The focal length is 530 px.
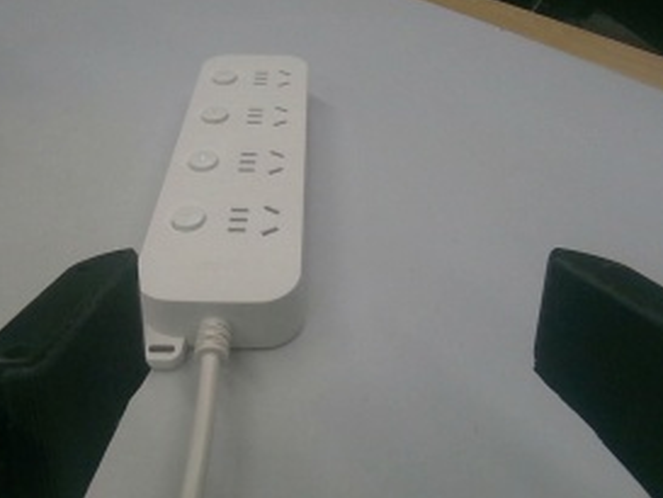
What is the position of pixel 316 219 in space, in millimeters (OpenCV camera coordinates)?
(-8, -15, 281)

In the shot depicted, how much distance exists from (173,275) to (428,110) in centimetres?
22.8

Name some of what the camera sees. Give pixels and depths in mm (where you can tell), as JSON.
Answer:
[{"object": "cord", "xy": [200, 438]}, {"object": "power strip", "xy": [236, 183], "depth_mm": 248}]

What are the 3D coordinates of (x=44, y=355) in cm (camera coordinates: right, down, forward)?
(-3.6, 1.3, 6.3)

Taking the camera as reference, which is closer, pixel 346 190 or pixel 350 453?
pixel 350 453

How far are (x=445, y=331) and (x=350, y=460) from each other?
0.07 m

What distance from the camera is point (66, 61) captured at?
1.285 ft

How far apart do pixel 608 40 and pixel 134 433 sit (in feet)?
1.54

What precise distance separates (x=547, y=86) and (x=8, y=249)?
0.37 meters

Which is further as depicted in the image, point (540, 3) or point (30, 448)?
point (540, 3)

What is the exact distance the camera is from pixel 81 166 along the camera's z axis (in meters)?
0.30

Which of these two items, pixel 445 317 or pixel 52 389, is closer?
pixel 52 389

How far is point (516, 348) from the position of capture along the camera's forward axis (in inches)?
9.19

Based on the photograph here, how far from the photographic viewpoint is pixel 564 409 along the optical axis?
0.22 meters

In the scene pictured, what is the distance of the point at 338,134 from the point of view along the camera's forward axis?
338 millimetres

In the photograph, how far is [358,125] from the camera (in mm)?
347

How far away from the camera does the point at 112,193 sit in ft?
0.94

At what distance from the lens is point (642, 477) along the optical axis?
0.263ft
